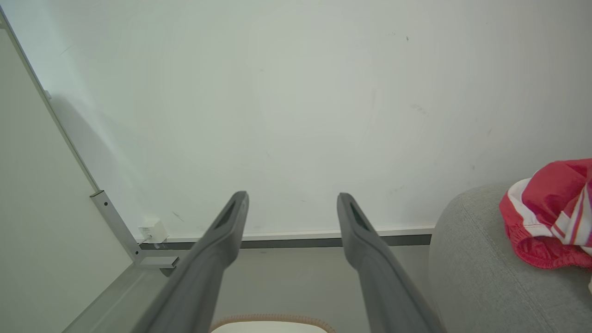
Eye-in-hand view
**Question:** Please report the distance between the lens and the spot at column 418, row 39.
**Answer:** About 480 millimeters.

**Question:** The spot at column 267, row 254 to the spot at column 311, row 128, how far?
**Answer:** About 504 millimeters apart.

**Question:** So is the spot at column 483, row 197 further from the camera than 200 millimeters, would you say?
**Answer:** yes

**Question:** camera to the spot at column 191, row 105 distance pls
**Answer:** About 679 millimeters.

